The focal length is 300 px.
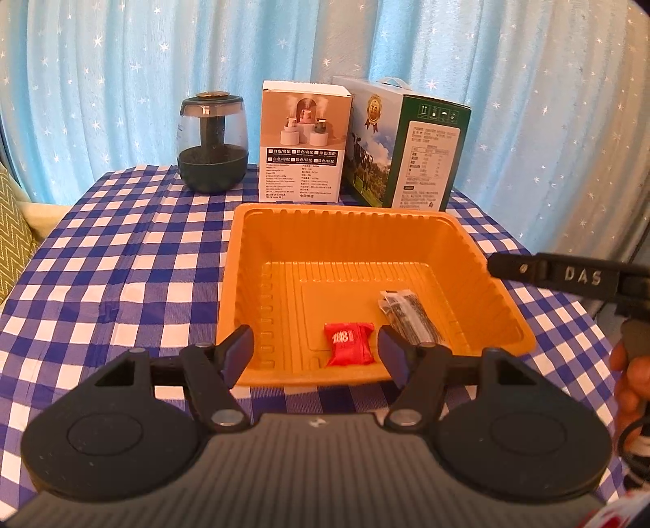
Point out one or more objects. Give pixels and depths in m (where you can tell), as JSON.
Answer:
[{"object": "orange tray", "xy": [260, 252], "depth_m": 0.343}, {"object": "green box", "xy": [406, 146], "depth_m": 0.387}, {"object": "red snack packet", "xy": [349, 343], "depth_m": 0.253}, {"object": "dark glass jar", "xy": [213, 144]}, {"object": "white box", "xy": [303, 142], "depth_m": 0.440}]

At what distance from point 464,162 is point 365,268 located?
610 mm

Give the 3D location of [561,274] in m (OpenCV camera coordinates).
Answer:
(0.131, 0.009, 0.123)

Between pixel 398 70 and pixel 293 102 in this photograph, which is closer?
pixel 293 102

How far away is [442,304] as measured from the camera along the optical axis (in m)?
0.337

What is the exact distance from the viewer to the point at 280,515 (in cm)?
3.5

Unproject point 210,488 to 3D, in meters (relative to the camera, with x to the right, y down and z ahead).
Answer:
(-0.018, 0.040, 0.039)

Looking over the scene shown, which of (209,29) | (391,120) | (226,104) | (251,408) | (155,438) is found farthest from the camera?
(209,29)

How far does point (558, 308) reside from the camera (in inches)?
13.68

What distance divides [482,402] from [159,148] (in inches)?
36.22

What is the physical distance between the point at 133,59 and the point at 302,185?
638 millimetres

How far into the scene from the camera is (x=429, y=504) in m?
0.035

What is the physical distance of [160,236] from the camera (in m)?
0.380

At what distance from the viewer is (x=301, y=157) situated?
454 mm

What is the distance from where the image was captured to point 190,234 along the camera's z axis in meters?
0.394

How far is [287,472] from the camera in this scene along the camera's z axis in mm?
44

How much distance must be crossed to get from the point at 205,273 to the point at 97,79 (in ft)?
2.528

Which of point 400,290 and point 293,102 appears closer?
point 400,290
